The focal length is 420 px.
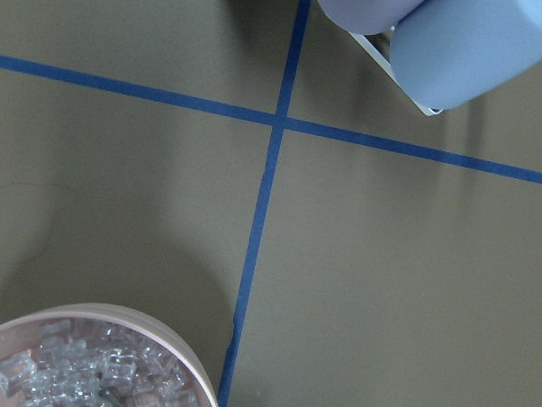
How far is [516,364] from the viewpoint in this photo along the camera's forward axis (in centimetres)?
39.9

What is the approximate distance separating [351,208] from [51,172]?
255mm

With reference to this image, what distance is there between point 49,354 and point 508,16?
0.379 metres

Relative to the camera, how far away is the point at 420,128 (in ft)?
1.204

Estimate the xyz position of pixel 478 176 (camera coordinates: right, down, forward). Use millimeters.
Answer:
(189, -25, 376)

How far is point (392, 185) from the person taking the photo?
370 mm

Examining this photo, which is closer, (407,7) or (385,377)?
(407,7)

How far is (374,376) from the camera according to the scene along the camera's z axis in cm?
38.8

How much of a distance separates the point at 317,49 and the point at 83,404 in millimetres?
346

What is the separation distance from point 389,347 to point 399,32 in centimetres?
27.2

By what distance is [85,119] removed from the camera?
344mm

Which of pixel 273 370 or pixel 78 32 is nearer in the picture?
pixel 78 32

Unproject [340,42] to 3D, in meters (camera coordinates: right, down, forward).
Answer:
(0.059, -0.137, 0.354)

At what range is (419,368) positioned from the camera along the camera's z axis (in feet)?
1.283

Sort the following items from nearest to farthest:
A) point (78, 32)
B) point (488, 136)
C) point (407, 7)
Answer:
point (407, 7), point (78, 32), point (488, 136)

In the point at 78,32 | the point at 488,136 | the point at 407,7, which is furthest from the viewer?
the point at 488,136

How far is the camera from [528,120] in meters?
0.374

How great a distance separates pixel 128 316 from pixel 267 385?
0.162 metres

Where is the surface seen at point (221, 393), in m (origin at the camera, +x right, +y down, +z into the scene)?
(-0.045, 0.172, 0.377)

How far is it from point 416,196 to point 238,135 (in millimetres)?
168

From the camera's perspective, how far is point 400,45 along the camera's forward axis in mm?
286

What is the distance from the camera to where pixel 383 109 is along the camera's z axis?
363 millimetres

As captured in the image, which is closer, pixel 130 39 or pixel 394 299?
pixel 130 39
